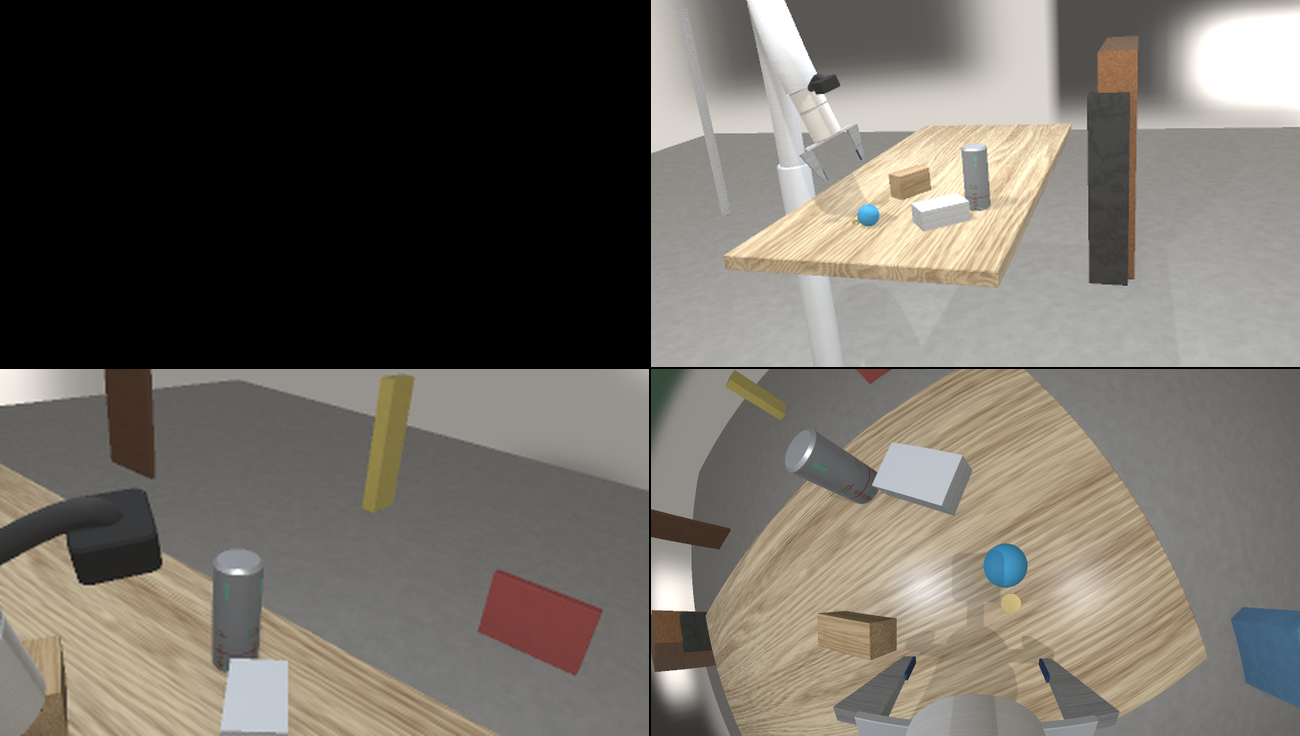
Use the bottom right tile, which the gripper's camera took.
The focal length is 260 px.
Tell me the distance between the can at pixel (829, 466) and the block at pixel (857, 634).
As the crow flies, the can at pixel (829, 466) to the block at pixel (857, 634) is 19 cm.

Is the coin at pixel (1011, 603) set back farther from the camera than the ball at pixel (1005, 566)? Reply YES or NO.
YES.

What's the range from the camera to the block at pixel (857, 634)?
The distance from the camera to the block at pixel (857, 634) is 25 cm.

